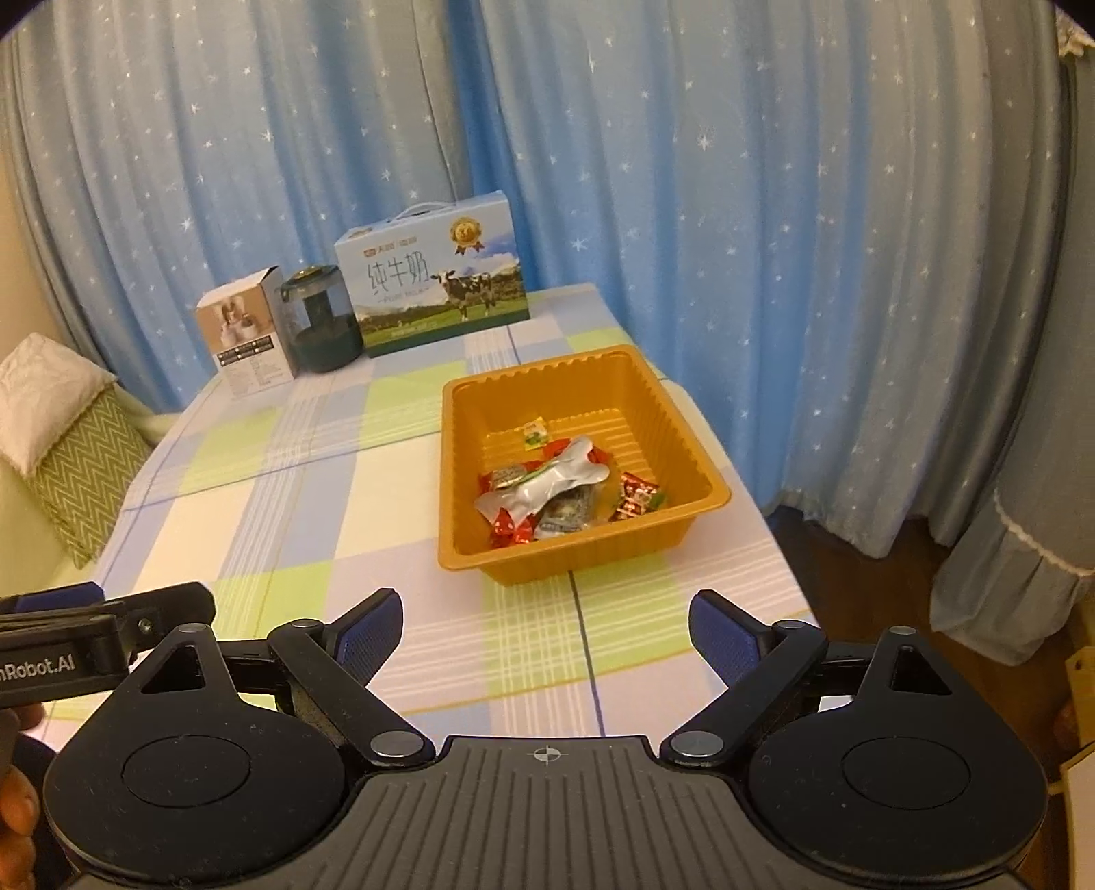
For the orange plastic tray located at column 691, row 444, the width is 21.6 centimeters.
The z-distance from the camera to the silver pouch located at column 550, row 486 is 42.9 centimeters.
The camera is separated from the orange plastic tray located at column 691, row 444 by 40.6 centimeters.
